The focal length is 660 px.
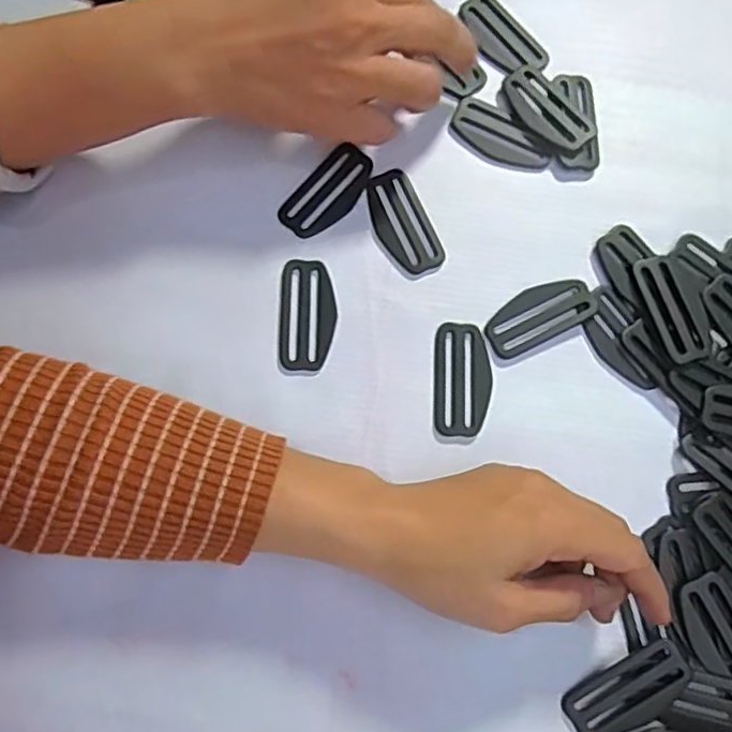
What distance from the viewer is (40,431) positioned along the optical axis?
0.27m

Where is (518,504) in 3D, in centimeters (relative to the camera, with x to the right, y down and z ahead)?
(6.3, 5.7, 27.4)

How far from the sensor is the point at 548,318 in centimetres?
35.4

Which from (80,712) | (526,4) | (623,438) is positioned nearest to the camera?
(80,712)

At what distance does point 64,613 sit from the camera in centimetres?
30.8

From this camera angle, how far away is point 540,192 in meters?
0.38

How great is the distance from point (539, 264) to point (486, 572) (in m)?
0.17

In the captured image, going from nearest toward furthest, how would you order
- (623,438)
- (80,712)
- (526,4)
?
(80,712)
(623,438)
(526,4)

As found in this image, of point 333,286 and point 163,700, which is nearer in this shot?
point 163,700

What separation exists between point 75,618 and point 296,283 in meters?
0.20

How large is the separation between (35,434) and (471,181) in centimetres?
25.8

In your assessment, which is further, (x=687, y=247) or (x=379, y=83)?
(x=687, y=247)

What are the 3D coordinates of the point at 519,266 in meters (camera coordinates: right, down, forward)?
(0.082, -0.053, 0.361)

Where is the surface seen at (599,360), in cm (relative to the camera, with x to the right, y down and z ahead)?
(12.3, -0.3, 35.4)

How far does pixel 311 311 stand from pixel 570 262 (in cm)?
14.2

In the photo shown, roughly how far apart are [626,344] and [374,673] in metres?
0.21

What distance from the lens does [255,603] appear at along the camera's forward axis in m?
0.32

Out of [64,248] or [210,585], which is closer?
[210,585]

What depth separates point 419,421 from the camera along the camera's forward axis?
0.34 metres

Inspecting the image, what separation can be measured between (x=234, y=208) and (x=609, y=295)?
0.21 m

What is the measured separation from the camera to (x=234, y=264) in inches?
14.03

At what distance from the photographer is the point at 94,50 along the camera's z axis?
29.2 cm

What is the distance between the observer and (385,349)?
348 millimetres
